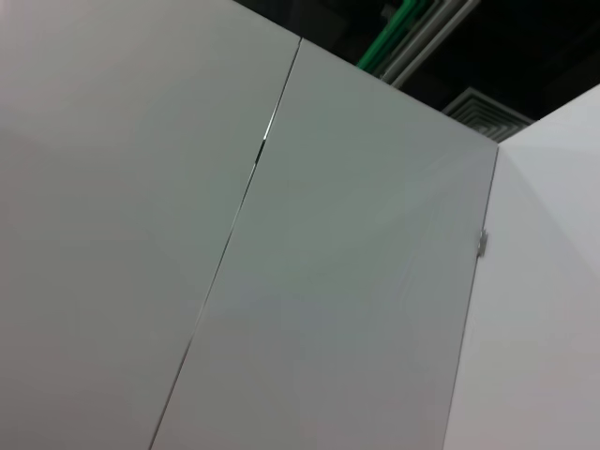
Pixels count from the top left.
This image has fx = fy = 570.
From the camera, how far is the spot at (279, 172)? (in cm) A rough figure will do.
I'd estimate 79 centimeters.

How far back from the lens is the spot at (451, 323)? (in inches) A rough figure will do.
It's about 33 inches away.

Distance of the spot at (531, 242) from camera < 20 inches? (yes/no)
no

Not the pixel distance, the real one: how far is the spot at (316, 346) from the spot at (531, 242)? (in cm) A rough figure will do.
I'd say 34 centimeters.

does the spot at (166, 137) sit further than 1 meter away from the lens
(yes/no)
no

